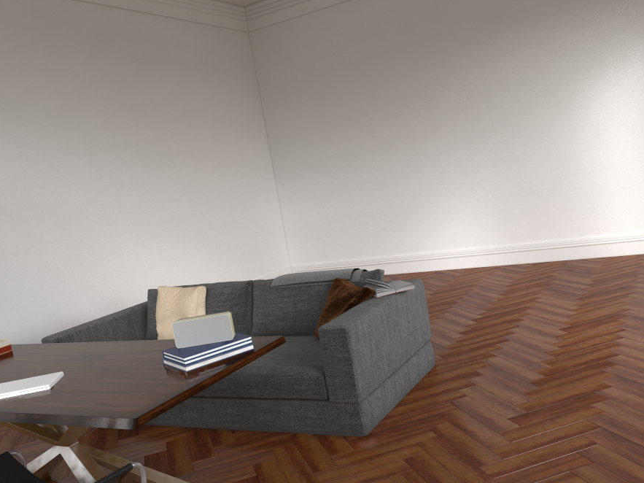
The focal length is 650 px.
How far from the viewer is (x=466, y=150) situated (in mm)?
8076

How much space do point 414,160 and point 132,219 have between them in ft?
11.9

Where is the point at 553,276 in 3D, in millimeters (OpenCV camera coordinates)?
(2508, 375, 6950)

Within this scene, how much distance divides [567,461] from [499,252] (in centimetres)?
529

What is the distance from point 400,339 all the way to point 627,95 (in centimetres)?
467

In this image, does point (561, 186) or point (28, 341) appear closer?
point (28, 341)

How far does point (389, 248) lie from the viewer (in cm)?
881

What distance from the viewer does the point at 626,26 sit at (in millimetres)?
7011

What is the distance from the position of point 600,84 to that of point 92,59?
18.1 feet

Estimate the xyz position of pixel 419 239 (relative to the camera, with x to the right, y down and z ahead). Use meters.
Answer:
(1.29, -0.02, 8.58)

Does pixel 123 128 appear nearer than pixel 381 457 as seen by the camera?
No

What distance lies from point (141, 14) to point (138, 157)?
5.54 feet

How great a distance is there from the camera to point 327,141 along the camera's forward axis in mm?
8997

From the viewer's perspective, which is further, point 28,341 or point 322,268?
point 322,268

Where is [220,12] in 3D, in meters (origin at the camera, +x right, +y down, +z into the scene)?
(-1.35, -3.06, 8.73)

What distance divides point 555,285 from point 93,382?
4945 mm

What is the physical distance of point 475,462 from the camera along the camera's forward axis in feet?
10.2

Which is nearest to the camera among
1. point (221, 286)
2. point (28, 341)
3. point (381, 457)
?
point (381, 457)

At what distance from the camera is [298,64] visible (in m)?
9.00

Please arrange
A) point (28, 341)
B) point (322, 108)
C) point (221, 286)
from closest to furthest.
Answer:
point (221, 286)
point (28, 341)
point (322, 108)

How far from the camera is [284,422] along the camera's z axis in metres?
3.89

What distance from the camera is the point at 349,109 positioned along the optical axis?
874cm

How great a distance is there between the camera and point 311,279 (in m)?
4.71
